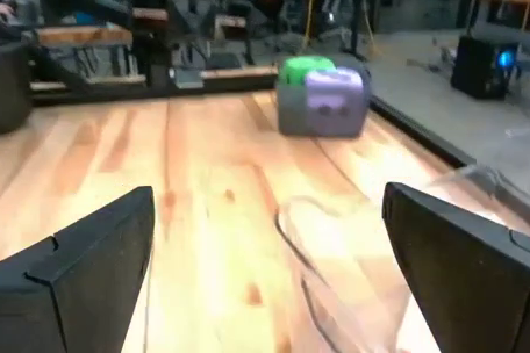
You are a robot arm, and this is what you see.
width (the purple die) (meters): 0.08
